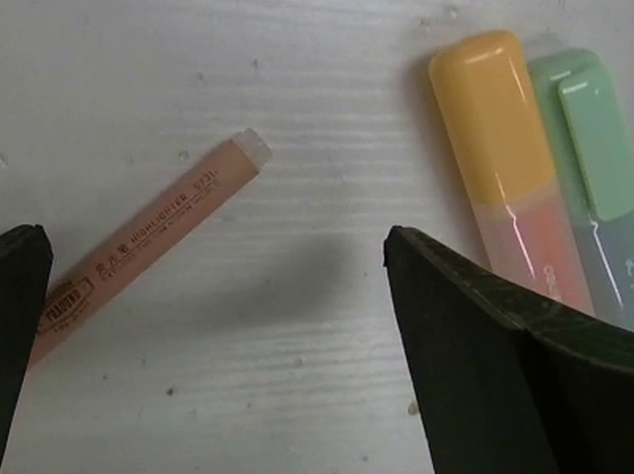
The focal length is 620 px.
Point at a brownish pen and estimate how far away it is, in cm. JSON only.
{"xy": [233, 163], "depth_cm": 15.7}
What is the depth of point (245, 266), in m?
0.163
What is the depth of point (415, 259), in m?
0.127
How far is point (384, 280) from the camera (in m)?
0.171
